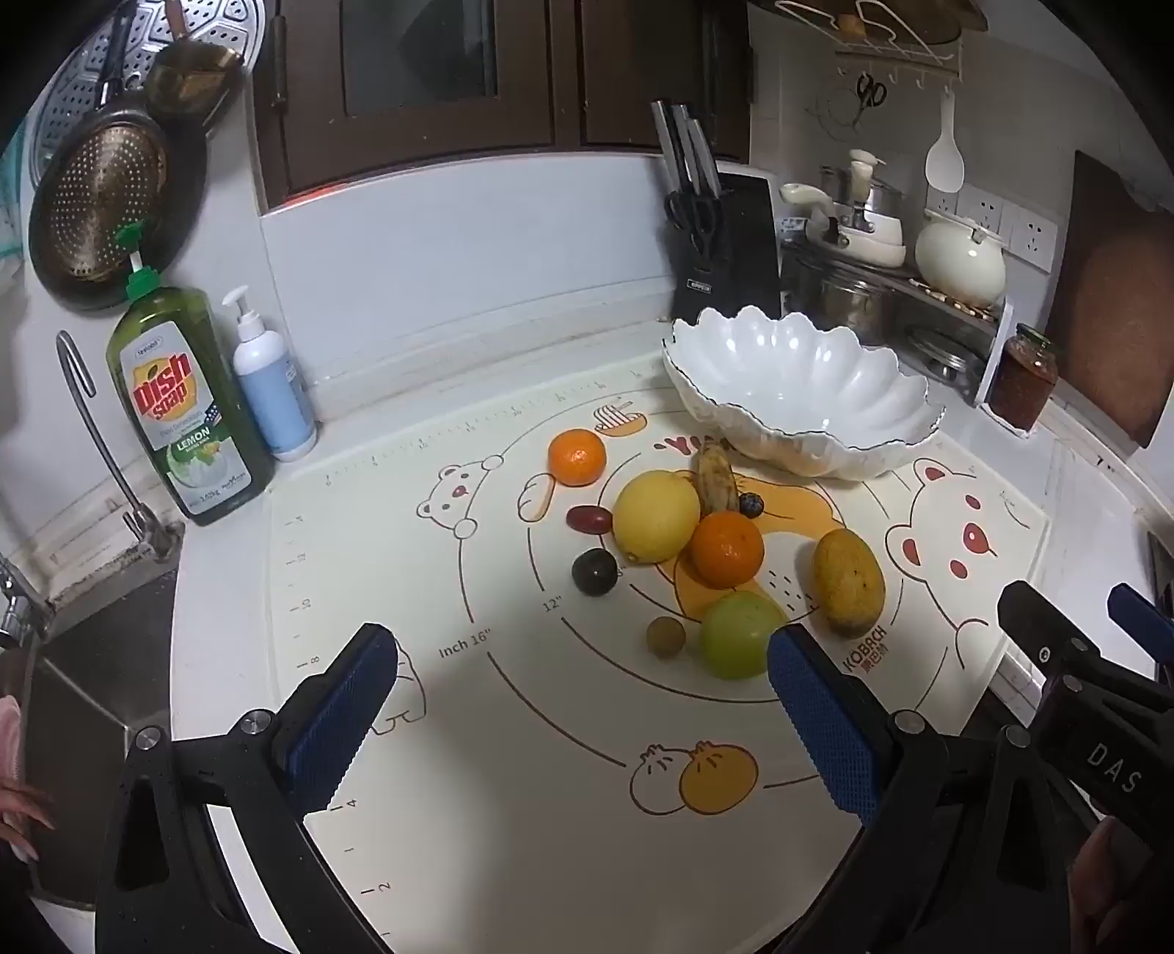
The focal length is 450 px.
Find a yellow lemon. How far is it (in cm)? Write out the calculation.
Position in the image: (655, 516)
Edges: (656, 470), (656, 563)
Span in the image = 563 − 470 = 93 px
True span ≈ 5.8 cm
Distance from the camera = focal length × true span ÷ span in the image = 450 × 5.8 ÷ 93 = 28.1 cm
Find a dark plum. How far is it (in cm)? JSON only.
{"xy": [595, 571], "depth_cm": 26.9}
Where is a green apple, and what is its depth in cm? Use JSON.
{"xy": [742, 633], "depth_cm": 21.2}
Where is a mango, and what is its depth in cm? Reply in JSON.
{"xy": [848, 582], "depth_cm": 23.5}
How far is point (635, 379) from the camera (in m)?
0.486
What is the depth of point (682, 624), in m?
0.260
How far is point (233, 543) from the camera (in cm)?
31.6
